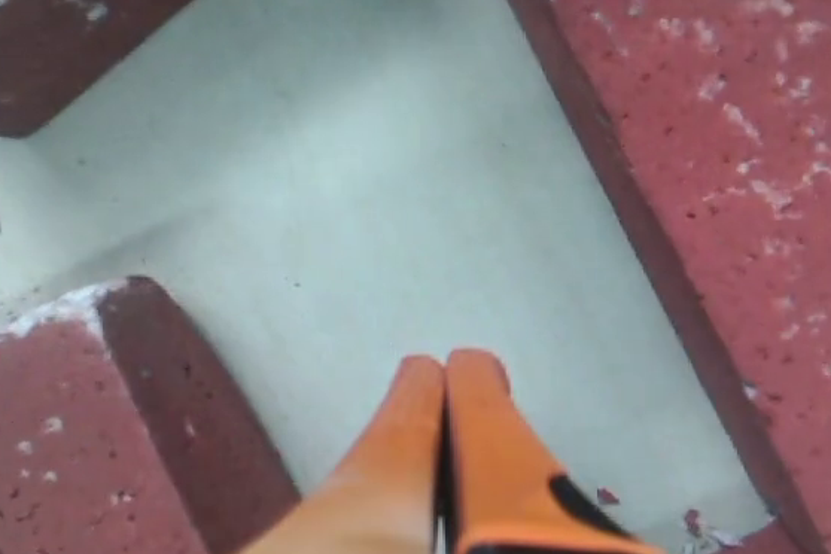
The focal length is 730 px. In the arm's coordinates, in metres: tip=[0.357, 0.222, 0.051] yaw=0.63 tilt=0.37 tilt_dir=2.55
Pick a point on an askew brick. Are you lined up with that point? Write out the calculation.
Askew brick: pixel (730, 39)
Going straight down, the gripper lands at: (480, 336)
Offset right in the image ≈ 0.050 m
Offset up in the image ≈ 0.065 m
Image right, in the arm's axes = (cos(yaw), sin(yaw)) = (cos(0.63), sin(0.63)) = (0.808, 0.589)
Image up, in the arm's axes = (-sin(yaw), cos(yaw)) = (-0.589, 0.808)
Move = offset right · image right + offset up · image up = 0.050 · (0.808, 0.589) + 0.065 · (-0.589, 0.808) = (0.002, 0.082) m
Target = tip + move = (0.357, 0.222) + (0.002, 0.082) = (0.359, 0.304) m
Length of the move = √(0.002² + 0.082²) = 0.082 m
Lined up (within 0.02 m)? 0.082 ≥ 0.02, so no
